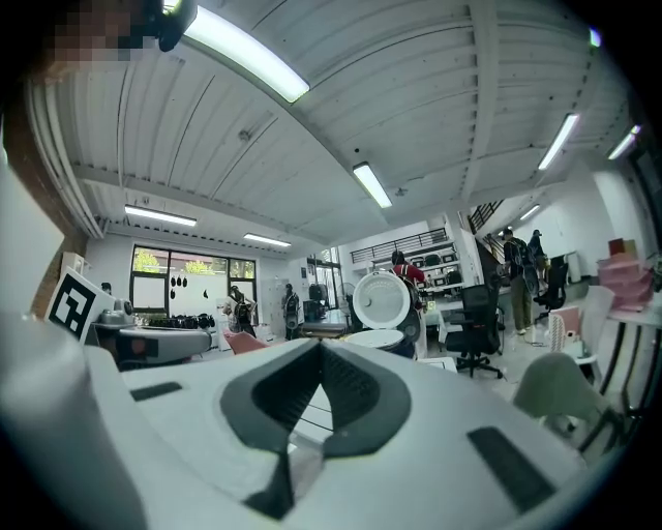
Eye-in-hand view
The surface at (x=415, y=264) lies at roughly 3.12 m from the camera.
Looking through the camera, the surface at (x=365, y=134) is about 1.50 m away.
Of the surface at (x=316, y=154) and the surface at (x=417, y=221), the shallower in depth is the surface at (x=316, y=154).
